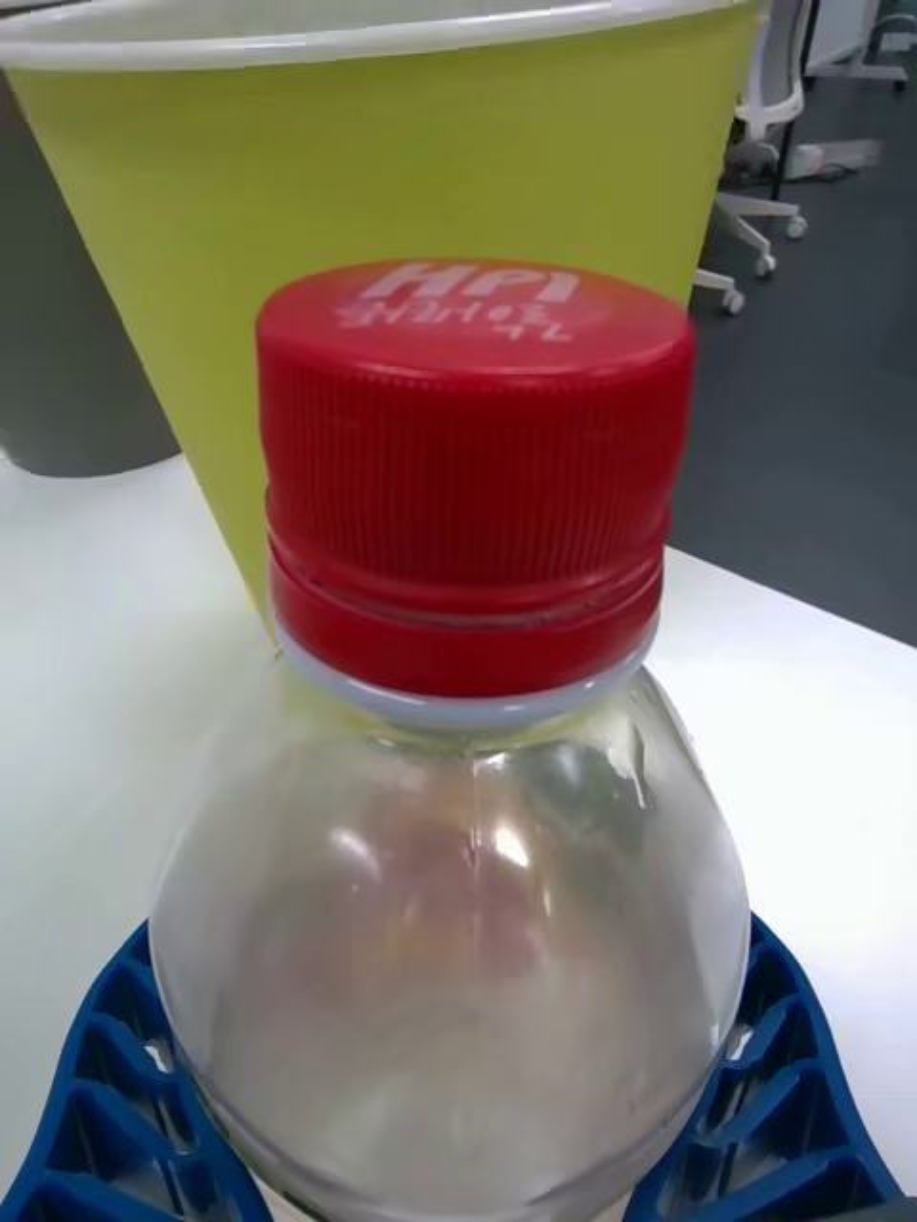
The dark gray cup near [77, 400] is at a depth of 44.1 cm.
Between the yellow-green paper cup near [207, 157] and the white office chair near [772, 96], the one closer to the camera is the yellow-green paper cup.
